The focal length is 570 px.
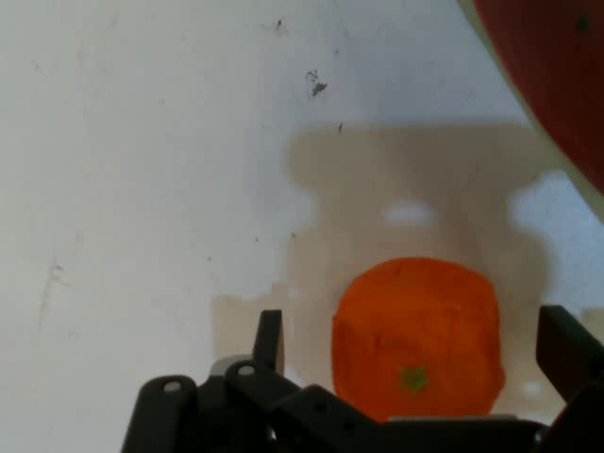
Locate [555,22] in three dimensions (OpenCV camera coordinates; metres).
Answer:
(0.085, -0.068, 0.193)

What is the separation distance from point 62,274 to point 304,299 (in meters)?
0.12

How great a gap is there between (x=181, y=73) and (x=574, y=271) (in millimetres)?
178

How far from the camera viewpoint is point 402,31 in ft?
0.73

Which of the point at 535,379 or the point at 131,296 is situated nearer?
the point at 535,379

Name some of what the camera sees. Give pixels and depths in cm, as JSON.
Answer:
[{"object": "orange fruit", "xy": [415, 338], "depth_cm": 18.0}]

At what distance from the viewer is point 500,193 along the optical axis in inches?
8.46

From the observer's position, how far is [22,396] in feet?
0.95

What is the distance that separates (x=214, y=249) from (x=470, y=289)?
0.11m

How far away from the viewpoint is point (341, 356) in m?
0.19

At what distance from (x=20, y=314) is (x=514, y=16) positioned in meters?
0.26

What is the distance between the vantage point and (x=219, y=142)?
248 millimetres

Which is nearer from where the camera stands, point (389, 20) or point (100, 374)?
point (389, 20)

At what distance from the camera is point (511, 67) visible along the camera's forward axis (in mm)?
208

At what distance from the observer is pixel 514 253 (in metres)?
0.21

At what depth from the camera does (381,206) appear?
9.01 inches

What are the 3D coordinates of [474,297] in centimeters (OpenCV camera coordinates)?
(5.6, 2.3, 18.6)
